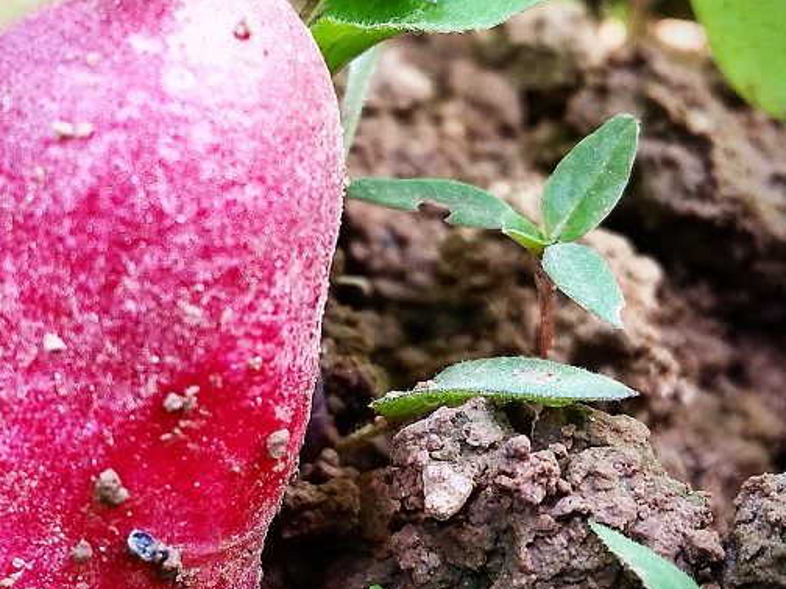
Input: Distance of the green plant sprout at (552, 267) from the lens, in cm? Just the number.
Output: 14.9
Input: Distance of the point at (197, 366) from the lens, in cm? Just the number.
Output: 13.3
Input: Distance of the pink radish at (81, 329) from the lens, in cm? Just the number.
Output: 13.1
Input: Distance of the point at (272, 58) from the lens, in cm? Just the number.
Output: 13.4
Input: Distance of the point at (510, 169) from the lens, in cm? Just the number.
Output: 21.7
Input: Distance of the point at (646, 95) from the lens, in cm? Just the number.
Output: 20.9
